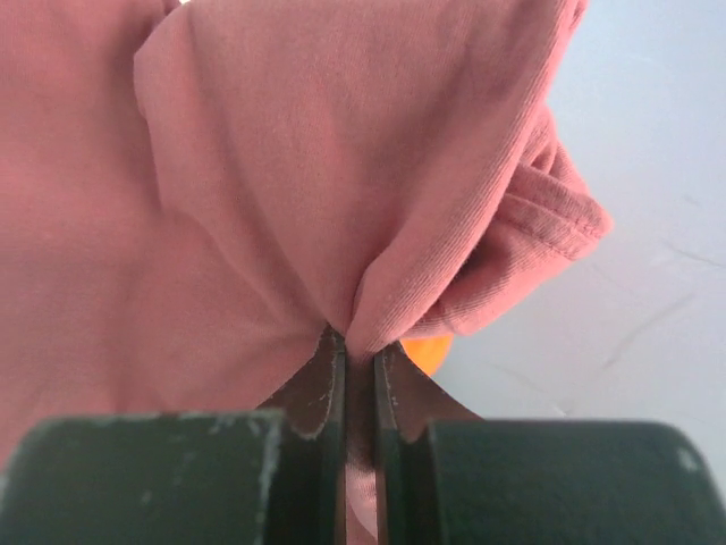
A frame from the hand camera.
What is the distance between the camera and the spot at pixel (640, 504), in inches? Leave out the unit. 1.2
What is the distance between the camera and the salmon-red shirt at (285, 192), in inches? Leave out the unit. 5.2
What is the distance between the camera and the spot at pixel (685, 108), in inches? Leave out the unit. 15.7
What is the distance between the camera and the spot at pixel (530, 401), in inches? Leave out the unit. 19.1
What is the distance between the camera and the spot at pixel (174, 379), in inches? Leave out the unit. 6.0
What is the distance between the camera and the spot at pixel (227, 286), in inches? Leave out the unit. 5.8
